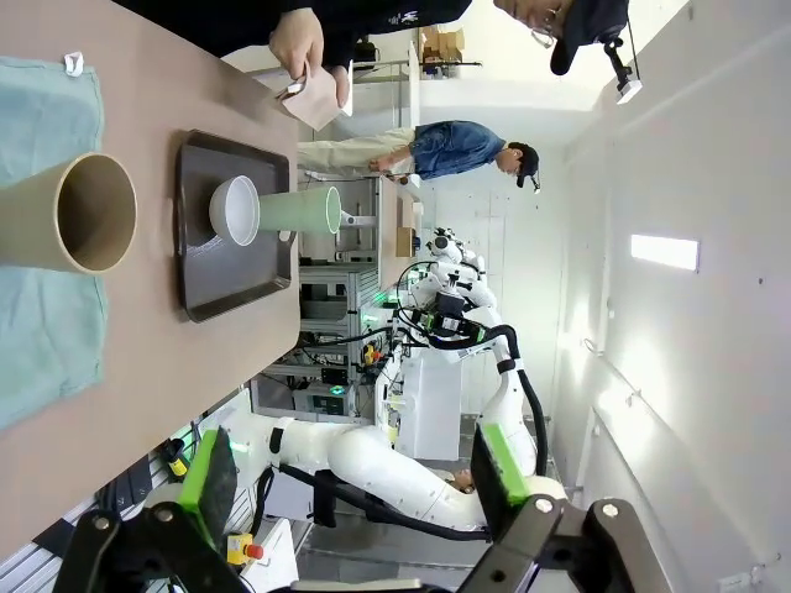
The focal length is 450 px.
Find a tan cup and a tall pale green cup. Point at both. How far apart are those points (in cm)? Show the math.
Tan cup: at (67, 216), depth ≈ 31.6 cm
Tall pale green cup: at (309, 210), depth ≈ 78.1 cm
Gap in the image plane ≈ 16.8 cm
Depth gap = 78.1 - 31.6 = 46.5 cm
Straight-line distance = √(gap in the image plane² + depth gap²) = √(16.8² + 46.5²) = 49.4 cm
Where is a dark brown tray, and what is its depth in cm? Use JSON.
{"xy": [224, 277], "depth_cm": 74.5}
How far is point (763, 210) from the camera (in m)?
1.542
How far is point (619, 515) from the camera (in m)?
0.088
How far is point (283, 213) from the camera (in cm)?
79.6
